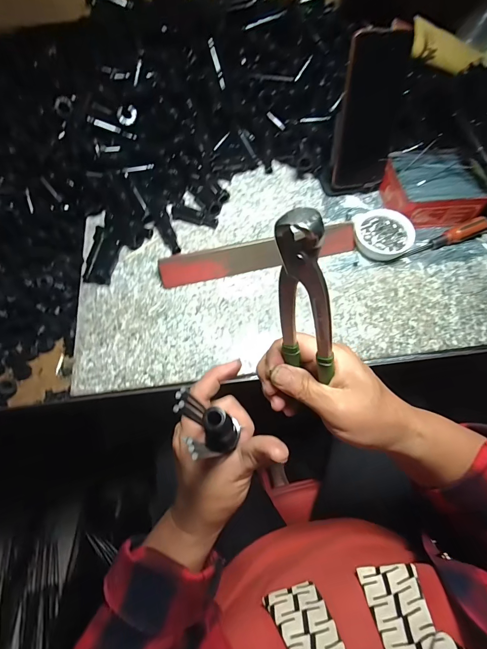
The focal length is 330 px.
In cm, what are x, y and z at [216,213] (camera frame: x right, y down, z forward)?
(-3.9, -16.0, 47.7)

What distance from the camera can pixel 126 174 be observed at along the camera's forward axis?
17.97 inches

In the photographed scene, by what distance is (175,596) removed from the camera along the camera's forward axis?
24.0 centimetres

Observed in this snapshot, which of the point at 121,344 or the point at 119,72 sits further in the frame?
the point at 119,72

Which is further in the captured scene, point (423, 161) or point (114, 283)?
point (423, 161)

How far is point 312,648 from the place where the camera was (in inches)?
7.84

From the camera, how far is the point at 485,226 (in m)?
0.44

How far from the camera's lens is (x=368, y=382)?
0.24 meters

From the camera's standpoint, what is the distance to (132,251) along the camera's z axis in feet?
1.47

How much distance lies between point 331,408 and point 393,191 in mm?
360

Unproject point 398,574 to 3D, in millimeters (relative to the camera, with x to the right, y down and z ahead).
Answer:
(111, 180, 233)

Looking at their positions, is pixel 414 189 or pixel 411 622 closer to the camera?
pixel 411 622

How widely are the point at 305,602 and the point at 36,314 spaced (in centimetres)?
41.1

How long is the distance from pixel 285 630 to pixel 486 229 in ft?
1.71

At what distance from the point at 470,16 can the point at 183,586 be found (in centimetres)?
88.7

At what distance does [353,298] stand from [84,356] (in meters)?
0.34

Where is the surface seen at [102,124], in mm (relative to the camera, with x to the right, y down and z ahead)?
(-198, -280, 459)

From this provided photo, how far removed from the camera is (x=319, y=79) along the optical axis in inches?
20.00

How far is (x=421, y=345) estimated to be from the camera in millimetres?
391

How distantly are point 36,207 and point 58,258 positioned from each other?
0.251 ft

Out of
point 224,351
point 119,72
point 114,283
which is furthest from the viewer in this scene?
point 119,72

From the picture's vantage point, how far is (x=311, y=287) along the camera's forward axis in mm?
195

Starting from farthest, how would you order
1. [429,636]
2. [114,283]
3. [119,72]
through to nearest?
[119,72] → [114,283] → [429,636]
